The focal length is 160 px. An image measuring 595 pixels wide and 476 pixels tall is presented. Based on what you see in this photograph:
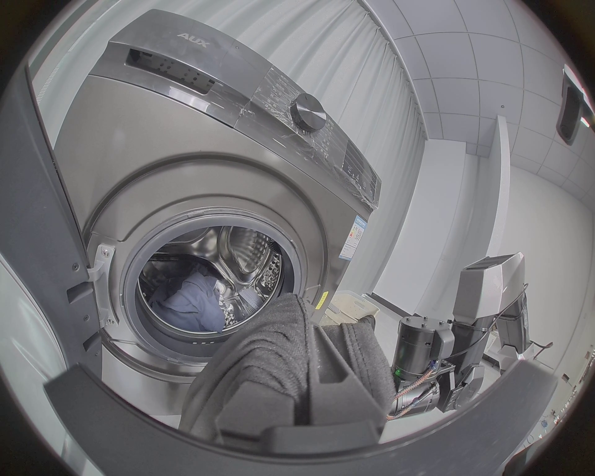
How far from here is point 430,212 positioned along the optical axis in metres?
1.93

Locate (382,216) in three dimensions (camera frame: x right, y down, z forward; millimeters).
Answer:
(967, -244, 1681)

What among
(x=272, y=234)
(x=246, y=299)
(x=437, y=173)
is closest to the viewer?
(x=272, y=234)

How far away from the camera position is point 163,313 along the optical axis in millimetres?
316

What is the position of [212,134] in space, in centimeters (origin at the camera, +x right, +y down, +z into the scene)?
(-10.0, -12.1, 15.3)

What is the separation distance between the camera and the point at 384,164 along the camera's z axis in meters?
1.38

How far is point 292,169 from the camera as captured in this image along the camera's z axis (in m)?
0.23

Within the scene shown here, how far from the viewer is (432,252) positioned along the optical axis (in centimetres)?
183.4

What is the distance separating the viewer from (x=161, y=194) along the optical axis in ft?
0.49

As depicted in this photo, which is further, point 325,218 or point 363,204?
point 363,204

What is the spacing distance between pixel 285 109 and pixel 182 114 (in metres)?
0.13

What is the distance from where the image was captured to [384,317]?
67.37 inches

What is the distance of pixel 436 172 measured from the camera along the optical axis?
1.91 m

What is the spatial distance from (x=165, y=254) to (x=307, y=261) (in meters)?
0.42

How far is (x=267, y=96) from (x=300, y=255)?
0.869 feet

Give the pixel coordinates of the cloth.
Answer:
(273, 353)

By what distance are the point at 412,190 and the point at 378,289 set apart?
161.5 centimetres

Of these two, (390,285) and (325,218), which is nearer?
(325,218)
